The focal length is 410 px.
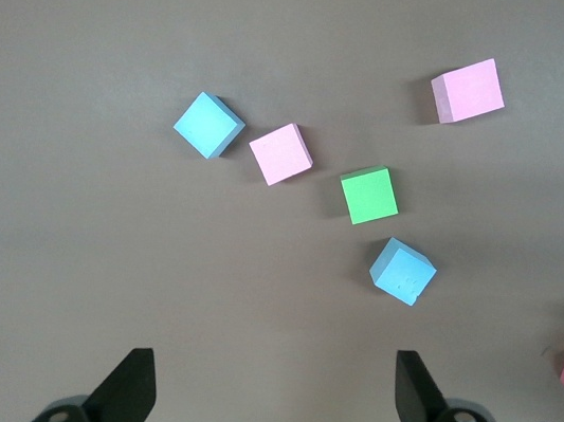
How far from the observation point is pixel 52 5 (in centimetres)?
57.7

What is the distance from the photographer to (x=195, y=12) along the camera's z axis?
56.0cm

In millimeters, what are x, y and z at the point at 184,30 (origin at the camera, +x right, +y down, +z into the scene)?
(-132, -246, 566)

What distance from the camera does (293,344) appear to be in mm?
639

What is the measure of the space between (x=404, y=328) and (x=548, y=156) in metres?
0.321

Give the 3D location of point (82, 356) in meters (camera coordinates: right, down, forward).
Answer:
(-0.329, 0.241, 0.681)

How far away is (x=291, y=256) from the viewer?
61.2 cm

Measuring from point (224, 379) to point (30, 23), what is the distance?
1.954ft

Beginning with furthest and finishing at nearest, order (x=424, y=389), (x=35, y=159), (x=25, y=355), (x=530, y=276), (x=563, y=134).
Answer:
(x=25, y=355) → (x=35, y=159) → (x=530, y=276) → (x=563, y=134) → (x=424, y=389)

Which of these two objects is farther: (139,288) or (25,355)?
(25,355)

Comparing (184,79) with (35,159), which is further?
(35,159)

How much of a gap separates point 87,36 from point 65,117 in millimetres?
118

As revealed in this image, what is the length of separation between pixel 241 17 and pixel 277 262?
0.346 metres

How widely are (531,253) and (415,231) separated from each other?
0.566ft

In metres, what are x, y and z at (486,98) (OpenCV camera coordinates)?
(0.248, -0.136, 0.487)

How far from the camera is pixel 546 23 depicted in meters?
0.517

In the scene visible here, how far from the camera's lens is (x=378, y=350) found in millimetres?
627

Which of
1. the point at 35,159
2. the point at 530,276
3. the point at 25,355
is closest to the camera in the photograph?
the point at 530,276

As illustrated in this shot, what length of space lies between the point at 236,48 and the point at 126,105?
0.177m

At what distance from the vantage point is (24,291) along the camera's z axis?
0.667m

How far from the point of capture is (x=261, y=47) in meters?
0.560

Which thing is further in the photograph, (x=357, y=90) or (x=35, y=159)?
(x=35, y=159)

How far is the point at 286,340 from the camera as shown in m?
0.639
